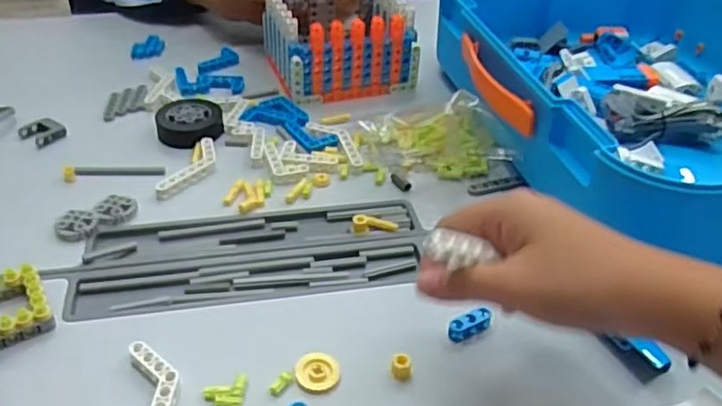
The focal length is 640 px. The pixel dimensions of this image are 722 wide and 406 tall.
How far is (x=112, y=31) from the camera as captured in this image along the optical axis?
2.392ft

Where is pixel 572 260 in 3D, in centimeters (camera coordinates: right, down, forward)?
(9.3, 2.5, 28.9)

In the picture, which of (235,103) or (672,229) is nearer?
(672,229)

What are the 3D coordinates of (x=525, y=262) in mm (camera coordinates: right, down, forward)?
(75, 27, 298)

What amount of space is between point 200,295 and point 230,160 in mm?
150

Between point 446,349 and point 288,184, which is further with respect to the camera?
point 288,184

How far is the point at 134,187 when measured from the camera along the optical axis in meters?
0.50

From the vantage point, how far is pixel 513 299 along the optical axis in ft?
0.99

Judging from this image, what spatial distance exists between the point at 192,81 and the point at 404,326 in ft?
1.19

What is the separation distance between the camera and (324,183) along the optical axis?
51.7cm

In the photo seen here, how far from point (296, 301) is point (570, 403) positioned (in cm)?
17.3

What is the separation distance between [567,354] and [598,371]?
18mm

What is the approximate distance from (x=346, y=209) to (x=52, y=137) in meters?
0.27

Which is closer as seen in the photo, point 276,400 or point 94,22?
point 276,400

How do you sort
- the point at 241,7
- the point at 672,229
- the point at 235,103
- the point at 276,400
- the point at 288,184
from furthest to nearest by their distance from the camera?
the point at 241,7 → the point at 235,103 → the point at 288,184 → the point at 672,229 → the point at 276,400

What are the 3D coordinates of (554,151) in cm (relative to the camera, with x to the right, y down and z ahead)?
(13.5, -3.6, 45.9)

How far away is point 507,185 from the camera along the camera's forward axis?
0.52 meters

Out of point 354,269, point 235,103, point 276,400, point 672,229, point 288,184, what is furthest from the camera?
point 235,103

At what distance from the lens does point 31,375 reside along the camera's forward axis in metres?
0.36

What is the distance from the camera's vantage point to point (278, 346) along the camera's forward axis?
15.25 inches

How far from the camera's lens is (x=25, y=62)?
0.66m

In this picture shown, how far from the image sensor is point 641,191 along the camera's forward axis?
39.8 cm

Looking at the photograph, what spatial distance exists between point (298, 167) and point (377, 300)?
15.0 cm
